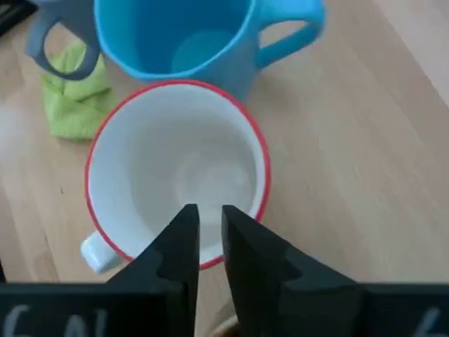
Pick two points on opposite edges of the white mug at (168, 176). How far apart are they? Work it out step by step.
Real span ≈ 7.9 cm
Endpoints: (84, 176), (269, 176)
Span in the image = 269 - 84 = 185 px
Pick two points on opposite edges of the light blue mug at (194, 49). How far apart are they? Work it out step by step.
Real span ≈ 11.4 cm
Endpoints: (102, 49), (299, 49)
Span in the image = 299 - 102 = 197 px
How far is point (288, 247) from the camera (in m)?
0.075
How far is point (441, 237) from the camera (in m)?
0.304
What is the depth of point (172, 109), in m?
0.135
